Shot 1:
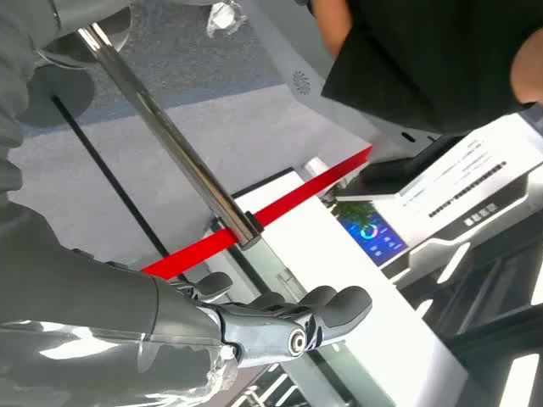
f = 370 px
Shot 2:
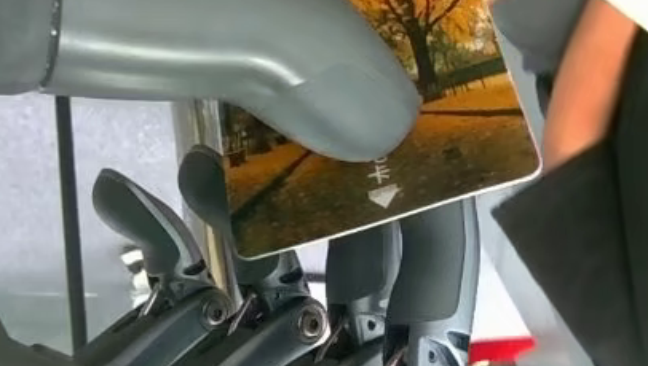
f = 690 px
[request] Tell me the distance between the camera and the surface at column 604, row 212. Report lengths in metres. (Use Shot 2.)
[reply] 0.675
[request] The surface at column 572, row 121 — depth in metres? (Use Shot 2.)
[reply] 0.703
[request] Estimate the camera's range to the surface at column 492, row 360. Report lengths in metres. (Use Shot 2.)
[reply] 1.230
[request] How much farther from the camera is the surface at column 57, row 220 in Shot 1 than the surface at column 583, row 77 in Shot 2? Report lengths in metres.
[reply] 1.157
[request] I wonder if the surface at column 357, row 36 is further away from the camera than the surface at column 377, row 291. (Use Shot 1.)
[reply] Nope
